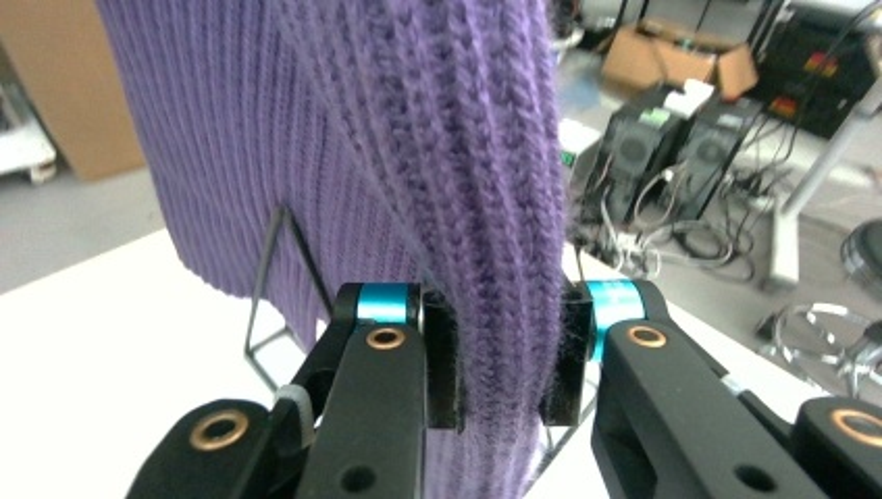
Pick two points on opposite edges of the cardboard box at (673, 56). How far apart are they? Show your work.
Real size ≈ 66.9 cm
Edge pixels: (611, 49), (753, 66)
Size in the image = √((753 - 611)² + (66 - 49)²) = 143 px
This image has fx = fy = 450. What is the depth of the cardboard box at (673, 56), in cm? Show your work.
Distance from the camera = focal length · real size / size in the image = 450 · 66.9 / 143 = 210.5 cm
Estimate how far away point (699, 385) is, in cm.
6.1
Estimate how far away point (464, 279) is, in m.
0.081
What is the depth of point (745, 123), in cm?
140.1
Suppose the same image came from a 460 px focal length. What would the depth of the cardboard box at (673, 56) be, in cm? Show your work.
Distance from the camera = focal length · real size / size in the image = 460 · 66.9 / 143 = 215.2 cm
